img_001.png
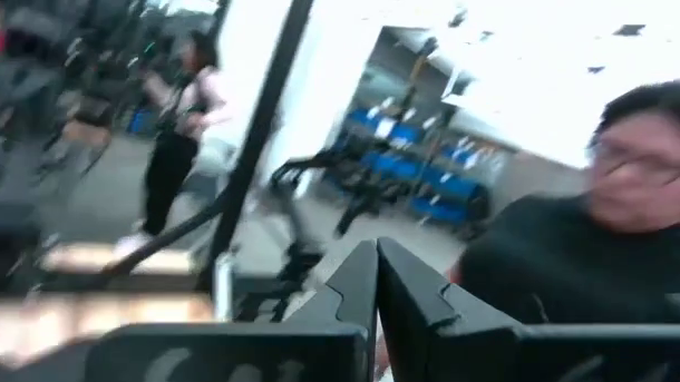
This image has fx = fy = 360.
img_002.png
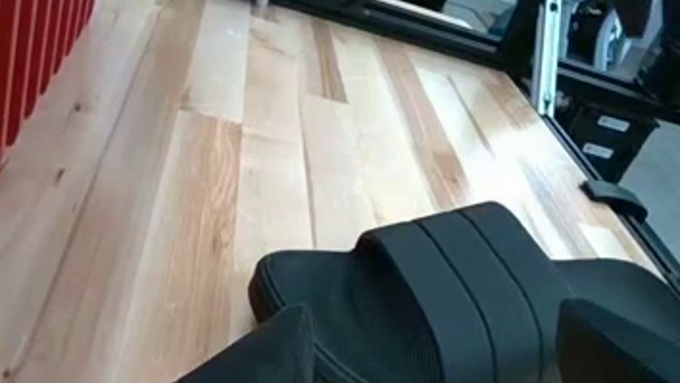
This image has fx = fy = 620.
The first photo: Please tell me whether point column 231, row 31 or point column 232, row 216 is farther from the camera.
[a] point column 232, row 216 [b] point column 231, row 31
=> b
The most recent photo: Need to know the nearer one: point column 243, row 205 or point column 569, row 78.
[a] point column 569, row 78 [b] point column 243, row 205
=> b
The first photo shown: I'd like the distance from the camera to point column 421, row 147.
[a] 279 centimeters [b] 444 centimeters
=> b
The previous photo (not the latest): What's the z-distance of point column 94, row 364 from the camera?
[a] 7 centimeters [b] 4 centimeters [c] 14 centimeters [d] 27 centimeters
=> b
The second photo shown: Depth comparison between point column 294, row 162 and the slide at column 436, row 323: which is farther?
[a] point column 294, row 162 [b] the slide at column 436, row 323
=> a
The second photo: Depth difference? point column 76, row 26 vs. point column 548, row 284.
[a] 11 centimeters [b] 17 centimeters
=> b
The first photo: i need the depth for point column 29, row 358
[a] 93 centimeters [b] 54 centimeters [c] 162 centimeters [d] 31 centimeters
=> b
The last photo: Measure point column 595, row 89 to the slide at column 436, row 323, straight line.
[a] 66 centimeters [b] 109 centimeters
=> a
